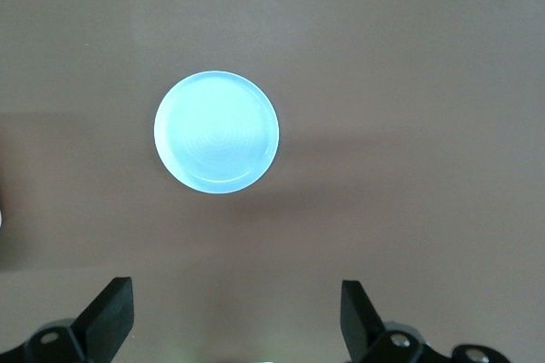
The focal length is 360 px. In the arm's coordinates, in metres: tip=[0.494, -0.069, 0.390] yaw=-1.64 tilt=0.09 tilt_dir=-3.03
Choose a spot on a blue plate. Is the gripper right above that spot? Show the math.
Blue plate: at (216, 127)
Spot straight below the gripper: (249, 145)
Error right in the image ≈ -0.050 m
Error up in the image ≈ 0.028 m
Image right, in the arm's axes = (cos(yaw), sin(yaw)) = (cos(-1.64), sin(-1.64)) = (-0.069, -0.998)
Image up, in the arm's axes = (-sin(yaw), cos(yaw)) = (0.998, -0.069)
Move = error right * image right + error up * image up = -0.050 * (-0.069, -0.998) + 0.028 * (0.998, -0.069) = (0.031, 0.048) m
Target = tip + move = (0.494, -0.069) + (0.031, 0.048) = (0.525, -0.021) m
Distance to move = sqrt(0.031^2 + 0.048^2) = 0.057 m
Lined up (within 0.02 m)? 0.057 >= 0.02, so no
